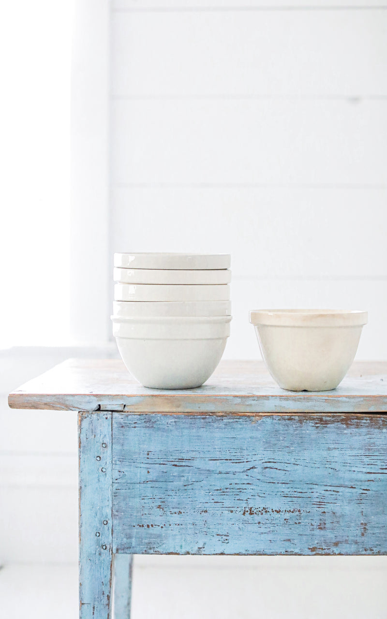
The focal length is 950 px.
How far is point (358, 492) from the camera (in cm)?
119.6
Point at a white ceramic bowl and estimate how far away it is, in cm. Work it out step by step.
Position in the image: (171, 348)
Edge pixels: (118, 349), (225, 346)
Size in the image = √((225 - 118)² + (349 - 346)²) = 107 px
Actual size ≈ 13.9 cm
Distance = focal length · actual size / size in the image = 950 · 13.9 / 107 = 123.4 cm
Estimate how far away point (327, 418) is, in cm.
119.5
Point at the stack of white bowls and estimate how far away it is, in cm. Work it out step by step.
Position in the image: (171, 316)
Edge pixels: (170, 388), (172, 254)
Size in the image = √((172 - 170)² + (388 - 254)²) = 134 px
Actual size ≈ 17.4 cm
Distance = focal length · actual size / size in the image = 950 · 17.4 / 134 = 123.4 cm
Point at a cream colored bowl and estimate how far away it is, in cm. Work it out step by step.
Position in the image: (308, 345)
Edge pixels: (259, 344), (356, 345)
Size in the image = √((356 - 259)² + (345 - 344)²) = 97 px
Actual size ≈ 12.6 cm
Distance = focal length · actual size / size in the image = 950 · 12.6 / 97 = 123.4 cm
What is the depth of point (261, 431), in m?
1.20
